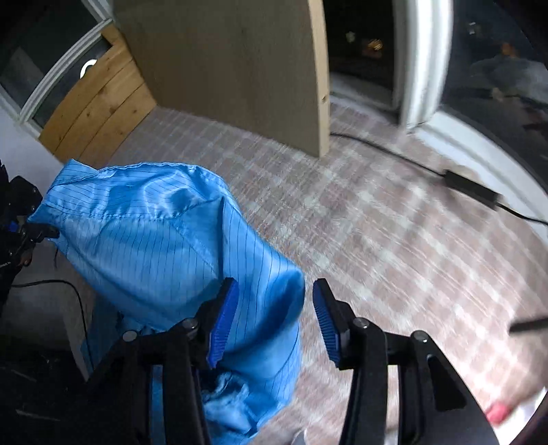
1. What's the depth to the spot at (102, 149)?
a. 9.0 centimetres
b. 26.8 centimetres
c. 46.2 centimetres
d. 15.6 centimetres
c
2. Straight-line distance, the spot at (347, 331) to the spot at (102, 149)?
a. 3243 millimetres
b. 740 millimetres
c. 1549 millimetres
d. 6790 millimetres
b
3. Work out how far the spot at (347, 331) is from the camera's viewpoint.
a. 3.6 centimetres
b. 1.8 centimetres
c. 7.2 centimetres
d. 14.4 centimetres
c
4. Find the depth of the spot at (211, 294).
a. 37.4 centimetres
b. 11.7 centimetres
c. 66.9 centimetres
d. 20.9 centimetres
b
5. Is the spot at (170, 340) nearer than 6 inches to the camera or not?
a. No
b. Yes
b
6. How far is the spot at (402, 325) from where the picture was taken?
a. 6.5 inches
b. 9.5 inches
a
